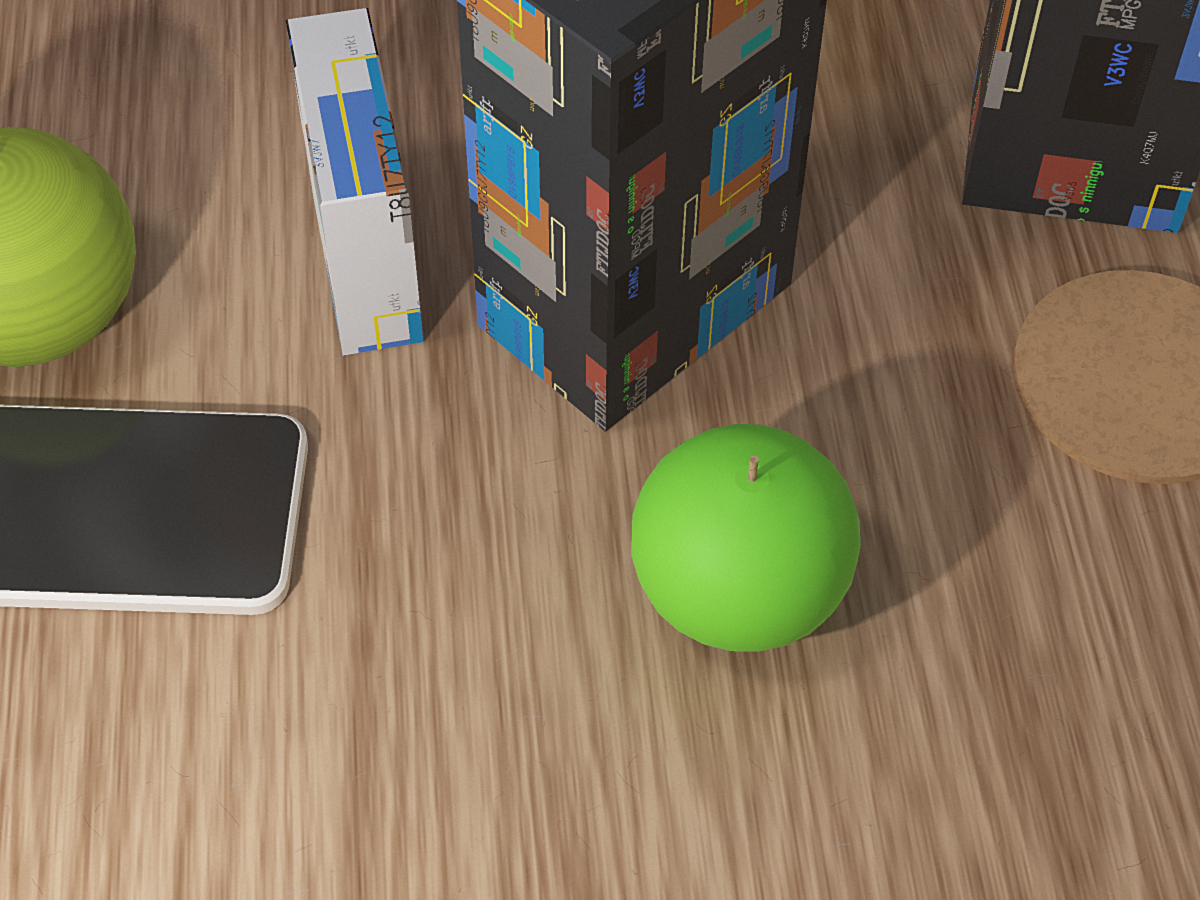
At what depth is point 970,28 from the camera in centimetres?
83.8

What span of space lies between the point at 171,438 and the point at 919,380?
0.254 meters

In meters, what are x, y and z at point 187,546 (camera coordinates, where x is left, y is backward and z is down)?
(0.132, -0.690, 0.031)

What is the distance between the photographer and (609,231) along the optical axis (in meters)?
0.642

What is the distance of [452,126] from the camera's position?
31.76 inches

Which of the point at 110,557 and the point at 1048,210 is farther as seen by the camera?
the point at 1048,210

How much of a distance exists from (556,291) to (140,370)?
0.507ft

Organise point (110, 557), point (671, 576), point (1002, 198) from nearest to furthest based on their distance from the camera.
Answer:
1. point (671, 576)
2. point (110, 557)
3. point (1002, 198)

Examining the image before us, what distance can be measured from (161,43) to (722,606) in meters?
0.348

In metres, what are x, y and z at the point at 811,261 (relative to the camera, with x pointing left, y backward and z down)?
(-0.076, -0.770, -0.068)

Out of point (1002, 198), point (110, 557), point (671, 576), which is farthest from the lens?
point (1002, 198)

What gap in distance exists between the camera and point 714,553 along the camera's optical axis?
0.632 m

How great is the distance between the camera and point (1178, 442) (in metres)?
0.721

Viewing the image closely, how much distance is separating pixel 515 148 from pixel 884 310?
0.169 metres

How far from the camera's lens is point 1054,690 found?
67.2 centimetres

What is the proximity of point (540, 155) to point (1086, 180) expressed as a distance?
0.225m

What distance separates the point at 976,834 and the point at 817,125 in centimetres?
29.0

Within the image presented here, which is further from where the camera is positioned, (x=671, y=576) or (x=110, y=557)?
(x=110, y=557)

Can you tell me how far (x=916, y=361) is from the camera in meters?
0.745

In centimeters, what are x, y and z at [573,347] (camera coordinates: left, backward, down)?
(0.9, -70.6, -3.4)

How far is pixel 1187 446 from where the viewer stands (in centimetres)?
72.0

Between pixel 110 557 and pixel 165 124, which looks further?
pixel 165 124

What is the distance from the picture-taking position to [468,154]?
67.9 centimetres
